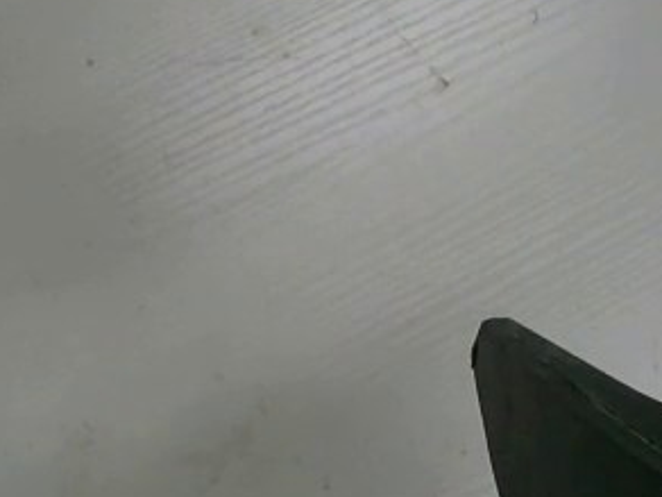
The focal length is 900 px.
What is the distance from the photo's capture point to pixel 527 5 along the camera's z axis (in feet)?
1.02

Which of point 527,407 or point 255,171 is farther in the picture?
point 255,171

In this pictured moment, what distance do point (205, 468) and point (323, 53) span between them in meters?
0.15

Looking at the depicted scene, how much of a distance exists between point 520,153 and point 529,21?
0.147 ft

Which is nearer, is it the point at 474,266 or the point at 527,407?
the point at 527,407

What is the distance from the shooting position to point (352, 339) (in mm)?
313

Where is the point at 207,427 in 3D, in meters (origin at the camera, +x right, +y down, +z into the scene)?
(-0.044, 0.063, 0.313)

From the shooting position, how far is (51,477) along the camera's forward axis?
0.31m

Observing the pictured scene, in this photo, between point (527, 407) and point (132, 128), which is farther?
point (132, 128)

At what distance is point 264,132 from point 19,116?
87 millimetres

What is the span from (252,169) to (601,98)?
121mm

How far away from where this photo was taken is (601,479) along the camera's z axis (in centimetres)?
9.9

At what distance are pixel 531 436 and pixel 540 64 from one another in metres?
0.21

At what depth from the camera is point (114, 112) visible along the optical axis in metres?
0.31

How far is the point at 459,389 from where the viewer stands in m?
0.31

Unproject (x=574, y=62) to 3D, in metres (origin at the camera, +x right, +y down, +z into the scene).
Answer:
(0.082, -0.063, 0.311)

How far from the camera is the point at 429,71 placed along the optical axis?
310mm

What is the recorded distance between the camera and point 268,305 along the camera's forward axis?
1.023 ft

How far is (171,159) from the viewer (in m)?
0.31

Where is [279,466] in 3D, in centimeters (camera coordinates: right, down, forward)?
(-1.8, 7.6, 31.4)

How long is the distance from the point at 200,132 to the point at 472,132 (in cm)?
9.4
